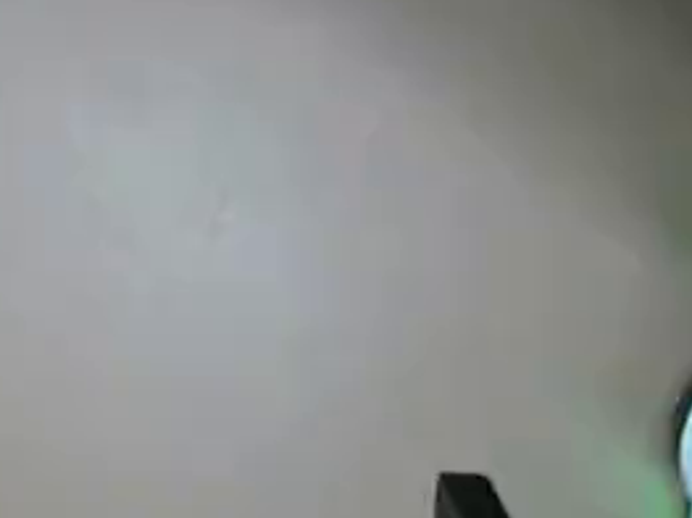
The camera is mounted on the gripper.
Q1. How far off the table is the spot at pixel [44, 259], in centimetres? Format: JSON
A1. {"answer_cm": 0.0}

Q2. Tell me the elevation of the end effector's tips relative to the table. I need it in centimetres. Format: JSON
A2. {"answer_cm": 41.3}

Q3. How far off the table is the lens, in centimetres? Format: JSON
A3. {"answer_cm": 55.2}

